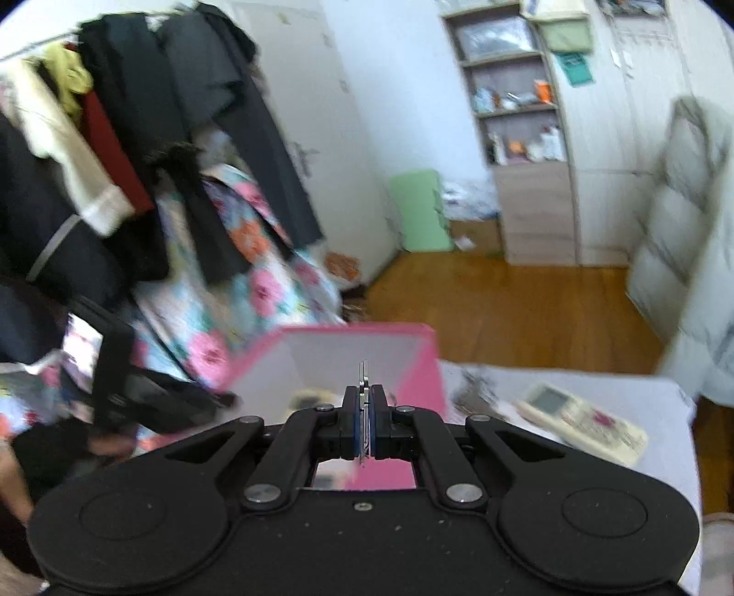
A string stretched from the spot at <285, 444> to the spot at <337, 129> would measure 2.26 metres.
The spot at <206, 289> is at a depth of 0.98 metres.
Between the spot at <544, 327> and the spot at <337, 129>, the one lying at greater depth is the spot at <337, 129>.
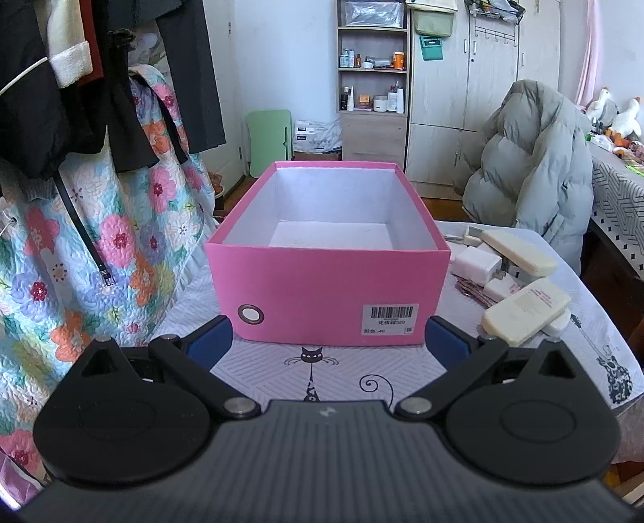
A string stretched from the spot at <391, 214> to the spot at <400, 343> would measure 0.25 metres.
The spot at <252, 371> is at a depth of 0.26 metres.
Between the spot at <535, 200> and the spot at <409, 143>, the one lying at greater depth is the spot at <409, 143>.
